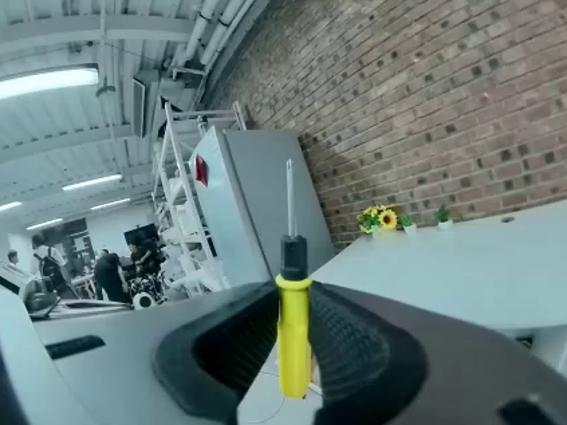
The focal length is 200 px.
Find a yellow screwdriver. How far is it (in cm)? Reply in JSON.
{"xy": [294, 323], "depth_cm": 10.1}
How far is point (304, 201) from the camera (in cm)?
115.6
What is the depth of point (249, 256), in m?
0.883
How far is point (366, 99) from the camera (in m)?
0.933
